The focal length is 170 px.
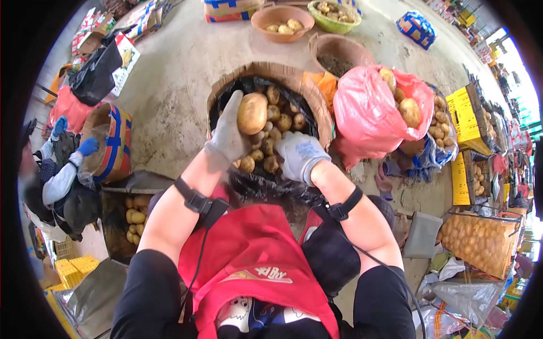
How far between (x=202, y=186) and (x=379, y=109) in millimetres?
456

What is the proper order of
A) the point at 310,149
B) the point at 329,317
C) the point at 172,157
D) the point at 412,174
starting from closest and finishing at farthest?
the point at 329,317 < the point at 310,149 < the point at 172,157 < the point at 412,174

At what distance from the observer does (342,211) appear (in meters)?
0.315

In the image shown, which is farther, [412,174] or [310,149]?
[412,174]

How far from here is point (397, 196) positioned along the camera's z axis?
840mm

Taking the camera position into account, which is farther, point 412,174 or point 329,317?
point 412,174

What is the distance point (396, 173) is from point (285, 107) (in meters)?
0.690

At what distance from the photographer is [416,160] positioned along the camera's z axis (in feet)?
2.454

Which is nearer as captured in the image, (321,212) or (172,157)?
(321,212)

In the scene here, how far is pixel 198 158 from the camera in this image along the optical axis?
0.298 metres

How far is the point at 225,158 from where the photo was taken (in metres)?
0.309

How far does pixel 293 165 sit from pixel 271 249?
0.250m

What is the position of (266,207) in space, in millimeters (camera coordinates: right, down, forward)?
(-60, 106, 628)

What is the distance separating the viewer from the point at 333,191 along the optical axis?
0.315 meters

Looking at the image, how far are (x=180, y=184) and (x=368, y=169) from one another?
85.6 centimetres

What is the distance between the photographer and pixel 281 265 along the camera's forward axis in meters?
0.395

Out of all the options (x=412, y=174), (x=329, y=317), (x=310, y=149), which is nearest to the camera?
(x=329, y=317)

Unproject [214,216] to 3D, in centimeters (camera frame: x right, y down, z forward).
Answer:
(-13.7, 7.5, 32.2)

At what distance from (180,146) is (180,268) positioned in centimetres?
66.0

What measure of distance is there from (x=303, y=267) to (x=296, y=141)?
316 millimetres

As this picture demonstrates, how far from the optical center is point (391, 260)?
0.250 meters

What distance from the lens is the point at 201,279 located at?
1.167 feet

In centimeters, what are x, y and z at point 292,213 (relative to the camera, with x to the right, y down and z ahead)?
(4.3, 16.2, 80.0)
